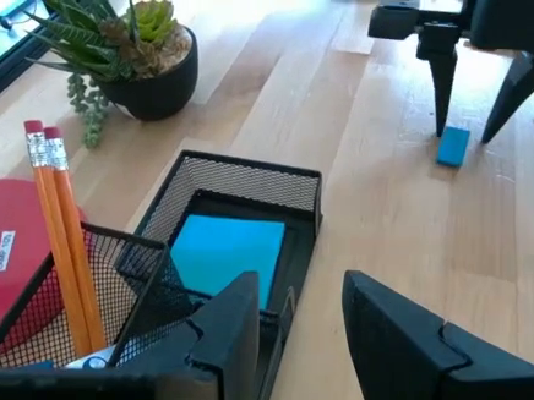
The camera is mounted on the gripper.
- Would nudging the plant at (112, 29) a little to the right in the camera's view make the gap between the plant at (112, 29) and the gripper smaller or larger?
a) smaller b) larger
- a
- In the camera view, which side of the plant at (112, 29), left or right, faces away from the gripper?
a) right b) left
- b
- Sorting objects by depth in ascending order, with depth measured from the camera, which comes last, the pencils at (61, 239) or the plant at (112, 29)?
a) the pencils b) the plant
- b
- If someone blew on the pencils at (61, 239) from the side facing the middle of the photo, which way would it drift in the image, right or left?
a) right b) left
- b
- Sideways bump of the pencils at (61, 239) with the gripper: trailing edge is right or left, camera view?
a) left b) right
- b
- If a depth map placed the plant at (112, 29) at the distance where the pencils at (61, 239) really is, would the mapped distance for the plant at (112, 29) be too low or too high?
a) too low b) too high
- a
